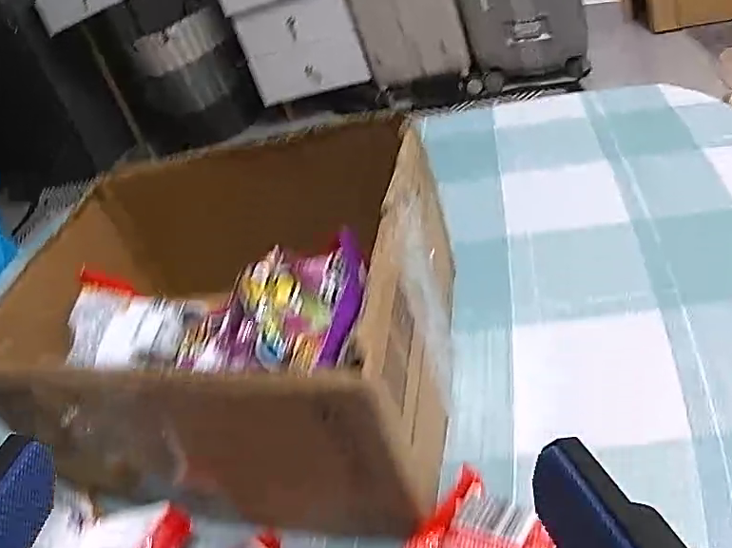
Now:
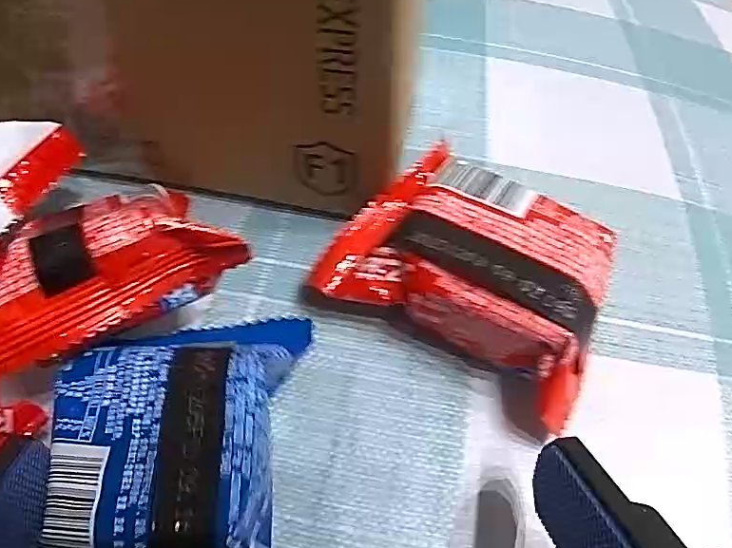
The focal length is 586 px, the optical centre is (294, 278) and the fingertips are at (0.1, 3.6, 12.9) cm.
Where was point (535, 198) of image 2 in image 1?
[533, 524]
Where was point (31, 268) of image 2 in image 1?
out of view
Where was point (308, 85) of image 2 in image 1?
[341, 478]
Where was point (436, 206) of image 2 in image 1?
out of view
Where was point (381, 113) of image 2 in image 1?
[398, 490]
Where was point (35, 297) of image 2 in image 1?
out of view
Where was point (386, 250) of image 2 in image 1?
out of view
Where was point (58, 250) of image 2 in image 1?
out of view
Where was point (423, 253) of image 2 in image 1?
out of view
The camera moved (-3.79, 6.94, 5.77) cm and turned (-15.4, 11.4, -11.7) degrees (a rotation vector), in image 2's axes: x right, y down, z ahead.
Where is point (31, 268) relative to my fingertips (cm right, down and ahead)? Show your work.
In image 1: out of view, so can't triangulate
Depth by eye ≈ 13.9 cm
Right of the camera ≈ -6.7 cm
Down from the camera ≈ -0.3 cm
Offset = (right, down, depth) - fingertips = (-6.7, -0.3, 13.9) - (0.1, 3.6, 12.9) = (-6.8, -3.9, 1.0) cm
Would the fingertips close on that exact spot? no
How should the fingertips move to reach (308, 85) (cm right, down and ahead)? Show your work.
In image 1: (341, 478)
Lens distortion: too large to triangulate
Depth by eye ≈ 15.7 cm
Right of the camera ≈ 0.4 cm
Down from the camera ≈ -5.4 cm
Offset = (right, down, depth) - fingertips = (0.4, -5.4, 15.7) - (0.1, 3.6, 12.9) = (0.3, -9.0, 2.8) cm
Would the fingertips close on that exact spot? no
